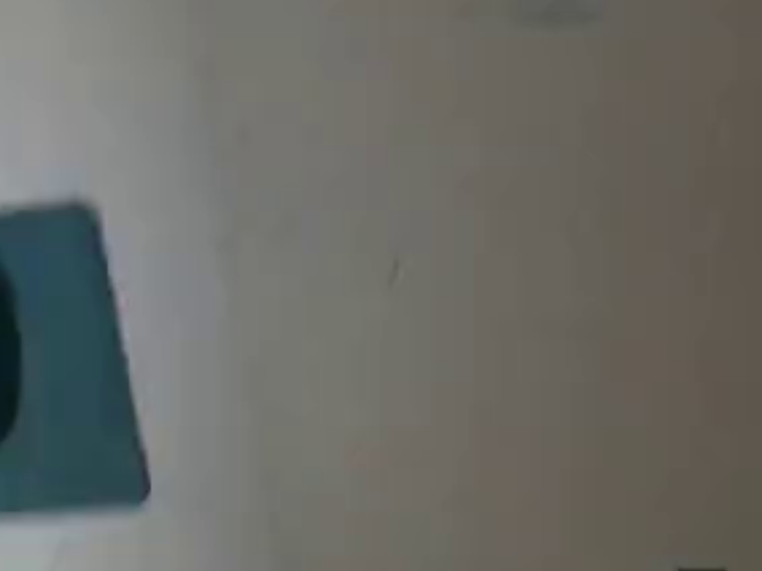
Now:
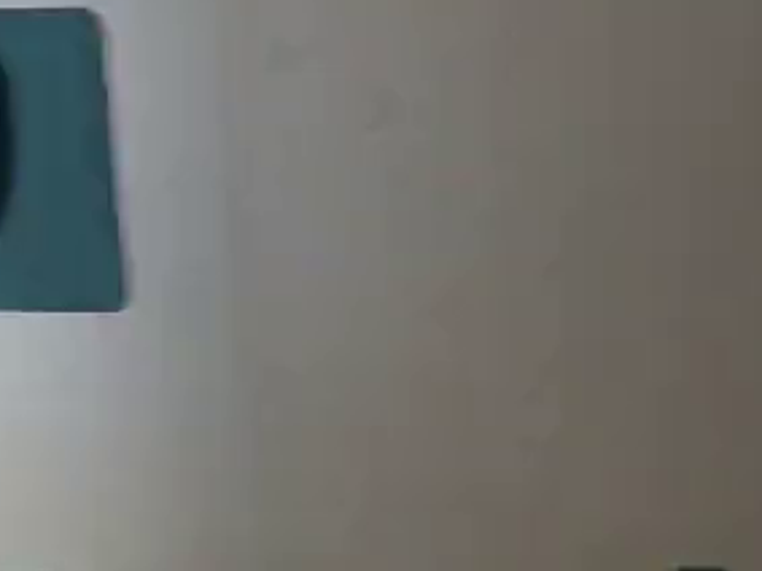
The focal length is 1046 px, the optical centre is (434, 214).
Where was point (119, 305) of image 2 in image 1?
[141, 495]
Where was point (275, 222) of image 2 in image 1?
[294, 396]
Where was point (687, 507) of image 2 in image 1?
out of view
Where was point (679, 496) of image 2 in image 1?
out of view
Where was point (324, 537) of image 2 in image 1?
out of view
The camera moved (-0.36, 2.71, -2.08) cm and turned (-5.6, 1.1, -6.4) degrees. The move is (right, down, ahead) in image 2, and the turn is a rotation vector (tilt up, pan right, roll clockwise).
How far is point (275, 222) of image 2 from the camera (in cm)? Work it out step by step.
In image 1: (294, 396)
Lens distortion: small
Without the rotation = (294, 396) rotated by (5.6, -1.1, 6.4) degrees = (262, 275)
Shift in y = 275 - 222 = 53 px
Pixels from centre = 275 - 214 = 61 px
Depth = (focal length * move down - pixels from centre * move ahead) / shift = (1046 * 2.71 - 61 * (-2.08)) / 53 = (2834.66 - (-126.88)) / 53 = 2961.54 / 53 = 55.9 cm
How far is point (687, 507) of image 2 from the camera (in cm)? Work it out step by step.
In image 1: out of view, so can't triangulate
Depth ~ 58.3 cm
